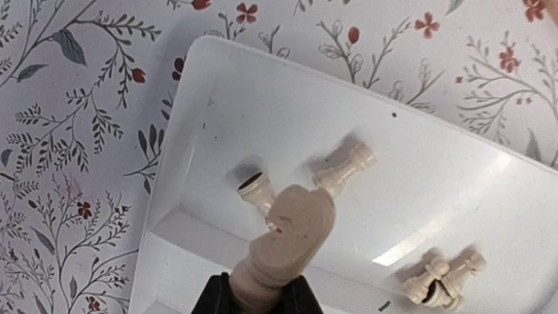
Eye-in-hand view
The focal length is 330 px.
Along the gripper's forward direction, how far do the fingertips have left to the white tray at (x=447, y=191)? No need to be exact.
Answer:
The forward distance from the fingertips along the tool axis to the white tray at (x=447, y=191) is 6 centimeters.
